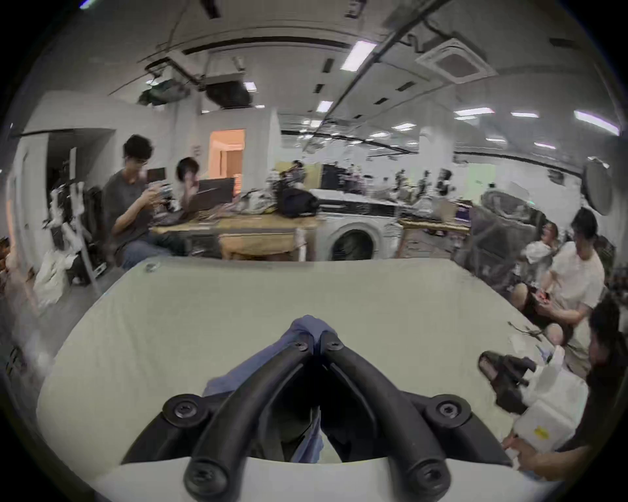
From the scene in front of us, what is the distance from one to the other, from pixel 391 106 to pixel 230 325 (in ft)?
30.520

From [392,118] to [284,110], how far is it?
14.797 ft

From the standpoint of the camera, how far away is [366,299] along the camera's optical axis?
68.0cm

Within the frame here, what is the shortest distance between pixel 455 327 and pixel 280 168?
22.759ft

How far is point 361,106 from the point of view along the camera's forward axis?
6401 mm

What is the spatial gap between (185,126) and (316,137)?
5063 mm

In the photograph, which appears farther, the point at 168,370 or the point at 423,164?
the point at 423,164

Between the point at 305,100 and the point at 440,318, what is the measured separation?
8303 millimetres

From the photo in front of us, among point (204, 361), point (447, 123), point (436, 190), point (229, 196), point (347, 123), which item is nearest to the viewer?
point (204, 361)

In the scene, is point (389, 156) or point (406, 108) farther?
point (389, 156)

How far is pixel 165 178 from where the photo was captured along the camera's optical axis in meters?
3.836

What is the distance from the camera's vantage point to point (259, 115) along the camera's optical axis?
14.991 feet

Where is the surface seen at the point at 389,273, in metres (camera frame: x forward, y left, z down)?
(0.884, -0.377, 0.109)

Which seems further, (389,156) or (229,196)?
(389,156)

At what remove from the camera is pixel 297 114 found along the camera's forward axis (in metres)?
6.226

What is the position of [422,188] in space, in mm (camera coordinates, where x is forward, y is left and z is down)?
(4580, -3089, -1807)

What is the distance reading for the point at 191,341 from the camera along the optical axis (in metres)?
0.409

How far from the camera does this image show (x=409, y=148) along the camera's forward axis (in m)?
6.784

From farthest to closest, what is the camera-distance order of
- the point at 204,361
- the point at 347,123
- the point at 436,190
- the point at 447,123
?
the point at 347,123
the point at 447,123
the point at 436,190
the point at 204,361

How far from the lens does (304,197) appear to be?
3.515 ft

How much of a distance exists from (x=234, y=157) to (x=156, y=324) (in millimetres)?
6188

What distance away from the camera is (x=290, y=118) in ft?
20.683

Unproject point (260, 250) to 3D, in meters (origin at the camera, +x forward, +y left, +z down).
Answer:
(1.330, 0.392, -0.008)
